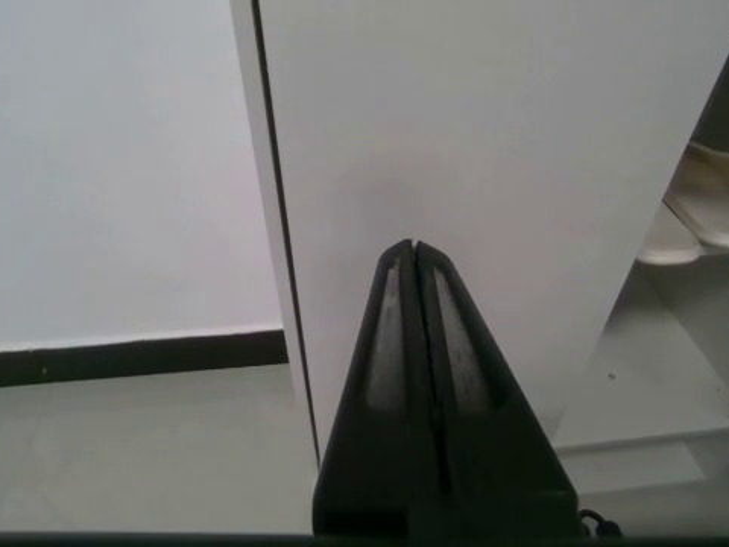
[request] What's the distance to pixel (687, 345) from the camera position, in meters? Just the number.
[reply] 0.63
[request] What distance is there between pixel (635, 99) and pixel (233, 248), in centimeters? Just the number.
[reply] 50
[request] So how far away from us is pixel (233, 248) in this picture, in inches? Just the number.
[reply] 25
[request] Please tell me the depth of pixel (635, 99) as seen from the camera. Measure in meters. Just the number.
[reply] 0.27
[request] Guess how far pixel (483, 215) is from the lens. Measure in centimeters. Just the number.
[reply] 30
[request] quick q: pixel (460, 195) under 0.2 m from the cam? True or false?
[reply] false
